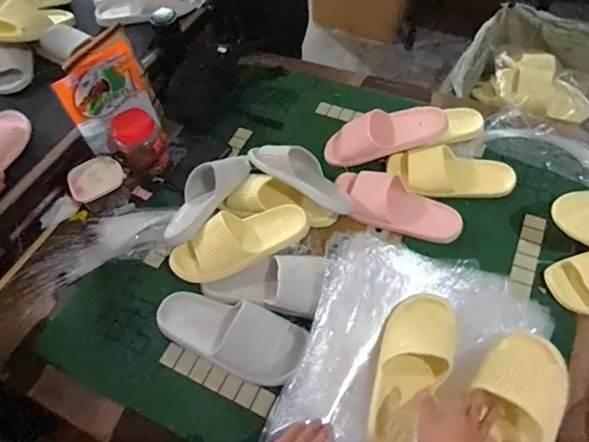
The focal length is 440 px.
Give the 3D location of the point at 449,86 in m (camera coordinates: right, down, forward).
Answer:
(0.409, -0.354, 1.162)

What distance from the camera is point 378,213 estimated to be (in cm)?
84.2

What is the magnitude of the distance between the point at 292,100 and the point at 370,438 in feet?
2.478

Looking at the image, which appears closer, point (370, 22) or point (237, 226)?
point (237, 226)

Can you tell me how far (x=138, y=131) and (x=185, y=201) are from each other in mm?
183

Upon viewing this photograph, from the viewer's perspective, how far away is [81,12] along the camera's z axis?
1107 millimetres

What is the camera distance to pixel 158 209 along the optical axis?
903 mm

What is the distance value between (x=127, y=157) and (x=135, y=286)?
0.913ft

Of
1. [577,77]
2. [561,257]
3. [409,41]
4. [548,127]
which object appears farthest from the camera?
[409,41]

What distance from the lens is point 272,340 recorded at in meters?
0.749

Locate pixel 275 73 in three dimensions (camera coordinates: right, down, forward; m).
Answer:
(-0.047, -0.371, 1.110)

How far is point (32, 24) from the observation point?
1.008 meters

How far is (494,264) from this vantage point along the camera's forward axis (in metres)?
0.791

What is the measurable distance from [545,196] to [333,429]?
0.589 meters

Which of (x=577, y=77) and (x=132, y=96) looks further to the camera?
(x=577, y=77)

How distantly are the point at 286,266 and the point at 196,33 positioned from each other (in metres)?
0.684

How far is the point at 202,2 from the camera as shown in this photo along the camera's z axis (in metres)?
1.121

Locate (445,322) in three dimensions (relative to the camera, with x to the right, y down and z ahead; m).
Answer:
(0.233, 0.156, 0.680)

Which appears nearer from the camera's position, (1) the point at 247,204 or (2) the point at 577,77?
(1) the point at 247,204

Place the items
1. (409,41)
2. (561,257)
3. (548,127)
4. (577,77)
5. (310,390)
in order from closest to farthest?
(310,390)
(561,257)
(548,127)
(577,77)
(409,41)

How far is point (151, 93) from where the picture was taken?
1025 millimetres

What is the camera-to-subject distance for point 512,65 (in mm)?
1075

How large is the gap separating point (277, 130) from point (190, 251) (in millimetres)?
389
